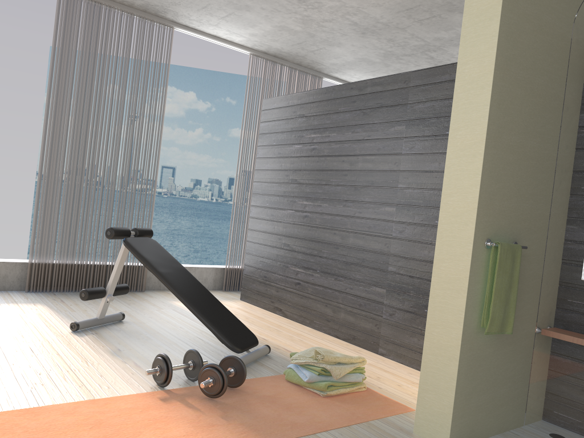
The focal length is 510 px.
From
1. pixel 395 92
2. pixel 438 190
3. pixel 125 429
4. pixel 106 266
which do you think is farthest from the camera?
pixel 106 266

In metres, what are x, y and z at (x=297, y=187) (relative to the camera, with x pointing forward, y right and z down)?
(4.76, 0.05, -0.30)

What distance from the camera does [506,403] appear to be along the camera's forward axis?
101 inches

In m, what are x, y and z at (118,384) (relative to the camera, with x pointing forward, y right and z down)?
(2.63, -0.90, 0.86)

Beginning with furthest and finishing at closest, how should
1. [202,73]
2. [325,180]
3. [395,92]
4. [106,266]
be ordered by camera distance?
[202,73] > [106,266] > [325,180] > [395,92]

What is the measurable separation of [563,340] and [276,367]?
1.77 meters

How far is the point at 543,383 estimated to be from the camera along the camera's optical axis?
2.01 metres

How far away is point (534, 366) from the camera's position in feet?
6.70

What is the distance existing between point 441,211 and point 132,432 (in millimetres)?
1695

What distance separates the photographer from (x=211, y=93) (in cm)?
3393

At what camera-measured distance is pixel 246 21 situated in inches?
192

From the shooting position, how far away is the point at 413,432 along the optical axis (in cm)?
245

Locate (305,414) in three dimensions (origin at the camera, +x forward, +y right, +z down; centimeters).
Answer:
(251, 7, 97)

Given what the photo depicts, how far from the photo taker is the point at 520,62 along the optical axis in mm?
2394

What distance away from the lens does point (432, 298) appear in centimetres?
242

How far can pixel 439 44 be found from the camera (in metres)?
4.88

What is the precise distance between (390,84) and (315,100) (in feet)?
2.96

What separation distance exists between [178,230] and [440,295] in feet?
107

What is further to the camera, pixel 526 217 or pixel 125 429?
pixel 526 217

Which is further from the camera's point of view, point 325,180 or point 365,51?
point 365,51

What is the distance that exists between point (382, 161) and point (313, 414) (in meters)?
2.09

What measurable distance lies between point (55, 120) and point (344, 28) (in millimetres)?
2791

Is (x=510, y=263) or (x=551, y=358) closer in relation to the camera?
(x=551, y=358)
